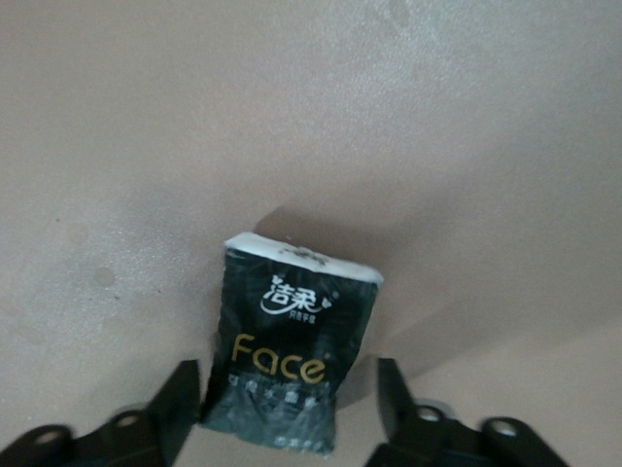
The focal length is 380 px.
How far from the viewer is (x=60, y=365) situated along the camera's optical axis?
0.159 meters

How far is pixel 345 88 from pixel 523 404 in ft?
0.475

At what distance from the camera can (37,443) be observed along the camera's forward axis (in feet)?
0.319

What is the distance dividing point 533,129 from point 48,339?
8.14 inches

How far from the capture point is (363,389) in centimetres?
15.6

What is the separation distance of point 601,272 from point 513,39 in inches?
3.60

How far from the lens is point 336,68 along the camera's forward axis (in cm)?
12.9

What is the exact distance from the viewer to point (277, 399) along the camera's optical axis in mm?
128

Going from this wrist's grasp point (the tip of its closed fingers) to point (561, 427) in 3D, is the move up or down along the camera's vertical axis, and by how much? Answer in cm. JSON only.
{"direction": "down", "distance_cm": 2.1}

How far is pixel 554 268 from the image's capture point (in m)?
0.141

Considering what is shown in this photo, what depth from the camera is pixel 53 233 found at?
14.6 centimetres

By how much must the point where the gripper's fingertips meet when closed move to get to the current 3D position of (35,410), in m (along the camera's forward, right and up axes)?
(0.001, -0.112, -0.017)

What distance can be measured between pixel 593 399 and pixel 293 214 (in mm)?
144

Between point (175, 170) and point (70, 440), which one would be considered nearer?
point (70, 440)

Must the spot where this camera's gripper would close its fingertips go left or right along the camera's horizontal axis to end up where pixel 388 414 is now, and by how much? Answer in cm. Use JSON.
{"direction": "right", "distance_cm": 3.7}

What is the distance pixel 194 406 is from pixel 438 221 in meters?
0.116

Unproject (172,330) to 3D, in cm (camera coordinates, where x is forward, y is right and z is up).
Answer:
(15.3, -5.8, -3.9)

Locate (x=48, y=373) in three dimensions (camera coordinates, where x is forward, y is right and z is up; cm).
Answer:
(16.0, -11.4, -5.9)

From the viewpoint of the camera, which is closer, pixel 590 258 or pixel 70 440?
pixel 70 440

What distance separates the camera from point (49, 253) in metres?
0.148

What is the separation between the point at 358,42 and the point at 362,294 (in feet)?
0.277

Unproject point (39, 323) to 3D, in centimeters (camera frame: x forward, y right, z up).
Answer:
(15.5, -11.4, -3.7)

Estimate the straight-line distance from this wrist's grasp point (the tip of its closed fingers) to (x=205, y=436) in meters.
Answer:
0.046

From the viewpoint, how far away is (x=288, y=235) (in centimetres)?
14.3

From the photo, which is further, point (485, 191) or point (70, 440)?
point (485, 191)
